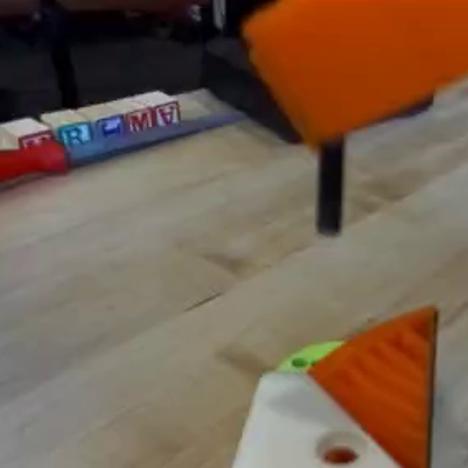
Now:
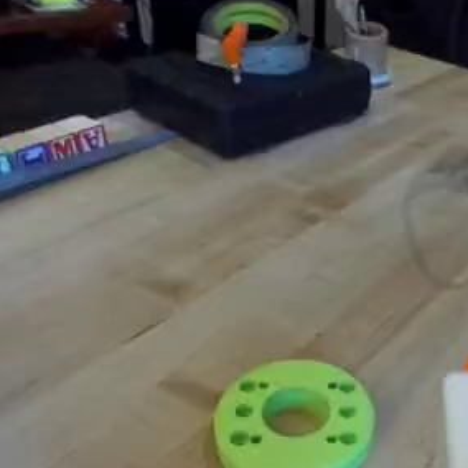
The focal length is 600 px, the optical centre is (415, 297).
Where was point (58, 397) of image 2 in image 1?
[121, 357]
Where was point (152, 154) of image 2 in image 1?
[221, 133]
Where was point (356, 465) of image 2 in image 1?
hidden
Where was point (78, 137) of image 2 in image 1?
[154, 112]
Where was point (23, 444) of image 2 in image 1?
[87, 397]
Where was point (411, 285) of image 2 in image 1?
[464, 280]
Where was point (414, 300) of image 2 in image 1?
[466, 295]
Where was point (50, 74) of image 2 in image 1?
[125, 52]
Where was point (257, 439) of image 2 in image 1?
hidden
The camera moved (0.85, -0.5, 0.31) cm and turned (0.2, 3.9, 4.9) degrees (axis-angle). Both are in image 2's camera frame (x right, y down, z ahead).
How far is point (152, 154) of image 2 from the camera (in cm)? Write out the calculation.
In image 1: (221, 133)
Lens distortion: small
Corrected for the turn = (221, 133) rotated by (-0.2, -3.9, -4.9) degrees = (161, 150)
Shift in x = 161 - 152 = 9 px, too small to triangulate
Depth ≈ 61.0 cm
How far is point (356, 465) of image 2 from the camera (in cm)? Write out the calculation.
In image 1: hidden, so can't triangulate
Depth ≈ 33.1 cm
